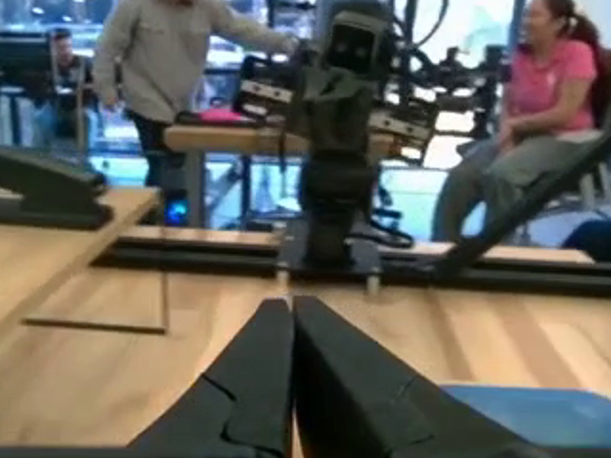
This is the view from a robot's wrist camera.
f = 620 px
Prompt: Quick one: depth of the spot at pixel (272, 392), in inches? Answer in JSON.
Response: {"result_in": 2.8}

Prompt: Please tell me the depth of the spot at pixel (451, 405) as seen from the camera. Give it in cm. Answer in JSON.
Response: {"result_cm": 7.0}

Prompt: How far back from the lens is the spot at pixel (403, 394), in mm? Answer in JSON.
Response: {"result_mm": 72}

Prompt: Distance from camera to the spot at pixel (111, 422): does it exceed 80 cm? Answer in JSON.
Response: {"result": false}

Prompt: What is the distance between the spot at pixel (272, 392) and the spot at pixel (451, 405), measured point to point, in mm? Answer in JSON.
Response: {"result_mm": 20}

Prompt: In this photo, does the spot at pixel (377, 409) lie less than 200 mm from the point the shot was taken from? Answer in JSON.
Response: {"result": true}

